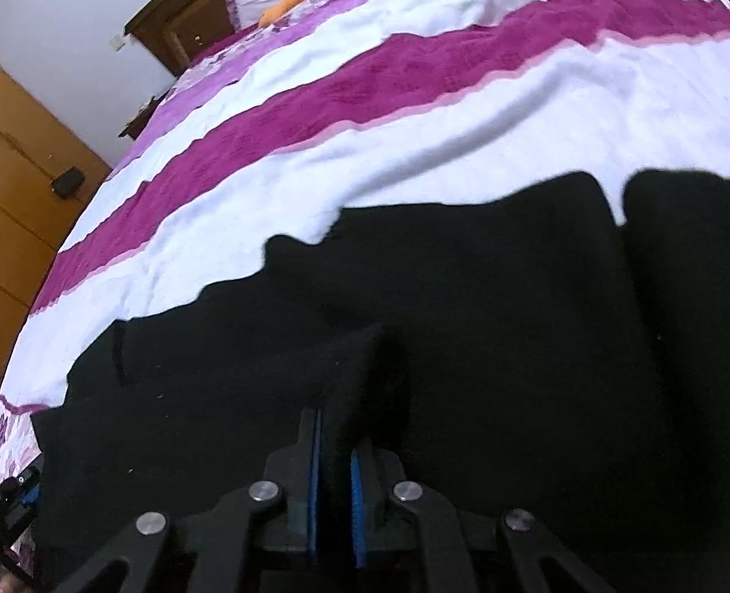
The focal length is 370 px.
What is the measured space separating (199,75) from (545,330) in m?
1.295

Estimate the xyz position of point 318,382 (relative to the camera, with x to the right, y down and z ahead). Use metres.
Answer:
(-0.016, 0.030, 0.123)

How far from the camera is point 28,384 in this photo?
30.4 centimetres

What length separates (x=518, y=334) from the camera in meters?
0.103

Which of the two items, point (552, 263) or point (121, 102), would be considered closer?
point (552, 263)

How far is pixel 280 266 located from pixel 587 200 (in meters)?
0.133

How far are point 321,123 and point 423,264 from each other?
0.151 metres

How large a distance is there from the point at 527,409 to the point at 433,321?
0.042 meters

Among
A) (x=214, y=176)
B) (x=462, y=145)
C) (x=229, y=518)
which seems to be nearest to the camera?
(x=229, y=518)

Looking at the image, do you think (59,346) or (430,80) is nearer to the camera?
(430,80)

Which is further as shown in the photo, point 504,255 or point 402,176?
point 402,176

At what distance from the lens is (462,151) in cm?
15.4

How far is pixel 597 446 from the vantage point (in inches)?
2.93

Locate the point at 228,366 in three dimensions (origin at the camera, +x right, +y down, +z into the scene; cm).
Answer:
(-6.0, 3.0, 15.0)

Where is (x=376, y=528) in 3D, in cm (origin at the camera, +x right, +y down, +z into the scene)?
(0.3, 4.8, 6.4)

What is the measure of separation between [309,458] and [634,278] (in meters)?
0.110

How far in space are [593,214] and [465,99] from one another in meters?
0.105

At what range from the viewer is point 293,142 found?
0.750ft

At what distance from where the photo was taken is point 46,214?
1.493 meters

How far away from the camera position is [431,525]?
0.061 m

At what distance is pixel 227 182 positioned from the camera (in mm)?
245

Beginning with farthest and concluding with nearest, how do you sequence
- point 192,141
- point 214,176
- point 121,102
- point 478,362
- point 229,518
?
point 121,102 → point 192,141 → point 214,176 → point 478,362 → point 229,518

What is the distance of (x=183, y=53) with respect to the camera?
1258mm
